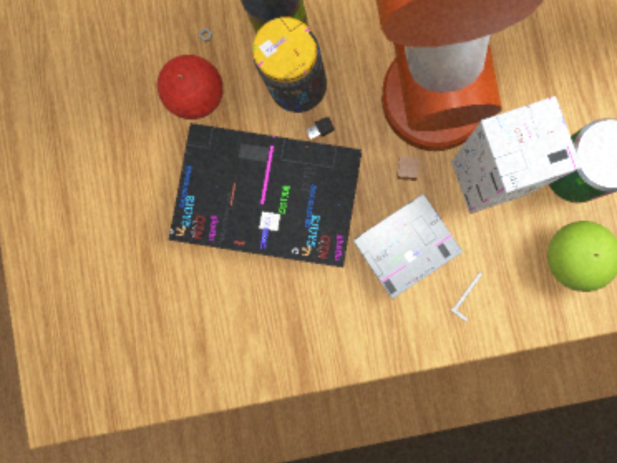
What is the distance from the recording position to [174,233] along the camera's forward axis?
72.7cm

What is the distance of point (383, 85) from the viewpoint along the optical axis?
2.343ft

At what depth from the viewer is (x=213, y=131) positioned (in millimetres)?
731

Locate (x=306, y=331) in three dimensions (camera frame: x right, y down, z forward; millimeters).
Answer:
(-2, 111, 737)

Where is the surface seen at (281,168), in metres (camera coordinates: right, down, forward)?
(-0.029, -0.070, 0.721)

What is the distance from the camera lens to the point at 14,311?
0.77 m

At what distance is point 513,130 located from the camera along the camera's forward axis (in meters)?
0.53

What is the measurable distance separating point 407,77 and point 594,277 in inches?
11.11

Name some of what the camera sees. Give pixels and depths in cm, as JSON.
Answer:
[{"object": "book", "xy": [266, 194], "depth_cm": 72.0}, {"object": "jar", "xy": [291, 63], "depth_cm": 62.7}, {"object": "box", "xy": [514, 155], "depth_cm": 53.0}]

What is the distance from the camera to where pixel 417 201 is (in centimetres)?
70.7

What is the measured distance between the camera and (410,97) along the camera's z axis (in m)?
0.61

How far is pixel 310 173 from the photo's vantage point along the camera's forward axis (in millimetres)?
717
